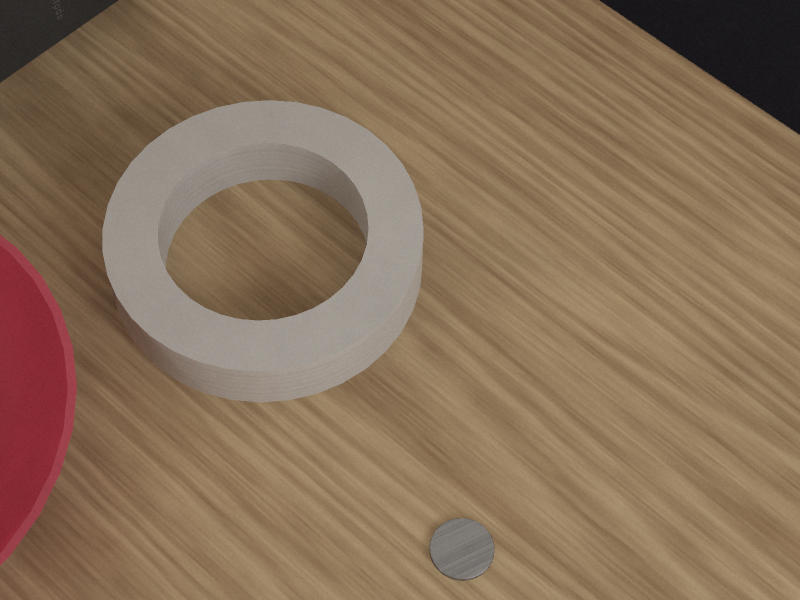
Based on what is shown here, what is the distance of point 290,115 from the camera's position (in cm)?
59.8

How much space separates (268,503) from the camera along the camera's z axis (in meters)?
0.55

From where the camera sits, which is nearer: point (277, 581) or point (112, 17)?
point (277, 581)

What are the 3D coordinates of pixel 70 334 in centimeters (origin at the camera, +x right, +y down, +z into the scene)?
(-12.0, 1.3, 57.7)

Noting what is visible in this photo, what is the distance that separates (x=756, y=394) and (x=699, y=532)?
58 mm

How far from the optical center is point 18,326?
55.0 centimetres

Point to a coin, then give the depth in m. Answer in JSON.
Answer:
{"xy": [461, 549], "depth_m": 0.534}

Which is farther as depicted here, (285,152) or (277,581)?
(285,152)

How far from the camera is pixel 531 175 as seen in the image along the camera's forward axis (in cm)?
61.4

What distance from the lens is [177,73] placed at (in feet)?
2.09

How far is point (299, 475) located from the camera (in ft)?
1.80

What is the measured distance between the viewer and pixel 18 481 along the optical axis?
1.731ft

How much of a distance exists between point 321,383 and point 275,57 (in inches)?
6.02

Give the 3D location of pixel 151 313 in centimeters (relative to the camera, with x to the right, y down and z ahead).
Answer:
(-8.7, 0.5, 55.4)

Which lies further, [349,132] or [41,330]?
[349,132]

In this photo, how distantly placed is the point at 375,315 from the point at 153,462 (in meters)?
0.09

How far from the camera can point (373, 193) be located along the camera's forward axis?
22.84 inches

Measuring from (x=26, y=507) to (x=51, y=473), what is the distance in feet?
0.05
